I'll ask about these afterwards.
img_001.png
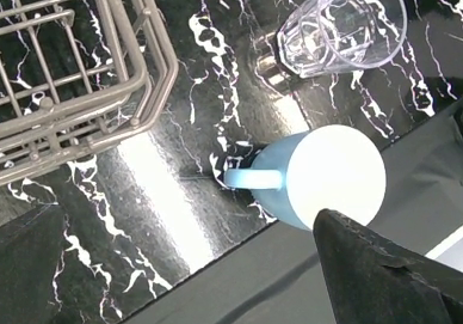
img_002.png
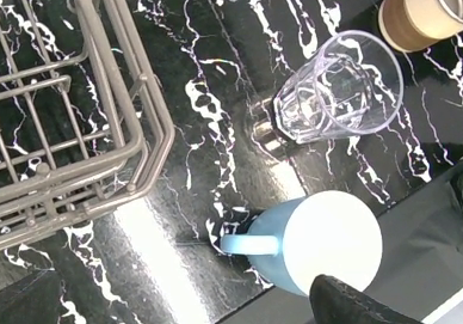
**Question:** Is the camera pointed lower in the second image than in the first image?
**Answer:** no

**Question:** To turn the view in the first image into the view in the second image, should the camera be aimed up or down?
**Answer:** up

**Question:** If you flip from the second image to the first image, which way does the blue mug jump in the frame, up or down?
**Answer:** up

